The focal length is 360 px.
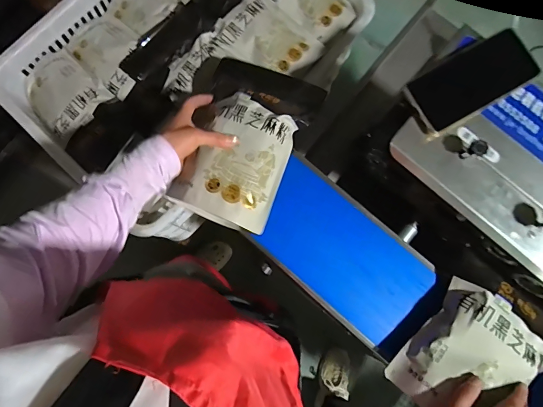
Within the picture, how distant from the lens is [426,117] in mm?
446

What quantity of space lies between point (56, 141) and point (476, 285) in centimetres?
70.4

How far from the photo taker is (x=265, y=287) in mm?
1142

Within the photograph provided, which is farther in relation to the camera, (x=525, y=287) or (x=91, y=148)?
(x=91, y=148)

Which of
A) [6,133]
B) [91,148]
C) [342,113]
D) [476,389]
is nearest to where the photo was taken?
[476,389]

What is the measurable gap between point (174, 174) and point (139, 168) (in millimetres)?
58

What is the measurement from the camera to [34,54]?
0.634 m

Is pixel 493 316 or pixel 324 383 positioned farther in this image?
pixel 324 383

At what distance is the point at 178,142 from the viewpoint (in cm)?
45.7

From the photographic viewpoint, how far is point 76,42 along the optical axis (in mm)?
676

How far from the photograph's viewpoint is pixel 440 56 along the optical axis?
1.543 feet

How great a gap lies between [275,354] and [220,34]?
1.755ft

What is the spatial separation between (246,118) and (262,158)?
0.200 feet

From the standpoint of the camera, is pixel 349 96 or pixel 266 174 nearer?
pixel 266 174

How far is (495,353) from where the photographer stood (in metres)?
0.472

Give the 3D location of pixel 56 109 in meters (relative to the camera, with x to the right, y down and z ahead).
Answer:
(-0.388, -0.168, 0.621)

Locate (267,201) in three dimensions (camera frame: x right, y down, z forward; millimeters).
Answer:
(-7, -3, 491)

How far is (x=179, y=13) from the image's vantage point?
629 millimetres

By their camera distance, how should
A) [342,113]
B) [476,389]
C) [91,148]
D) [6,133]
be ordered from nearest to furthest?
1. [476,389]
2. [91,148]
3. [342,113]
4. [6,133]

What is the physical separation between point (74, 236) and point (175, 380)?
0.730 ft

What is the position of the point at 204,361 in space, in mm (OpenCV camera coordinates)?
(-43, 99, 222)

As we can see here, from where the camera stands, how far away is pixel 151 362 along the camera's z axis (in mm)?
199

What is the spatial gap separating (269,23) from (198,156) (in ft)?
0.988
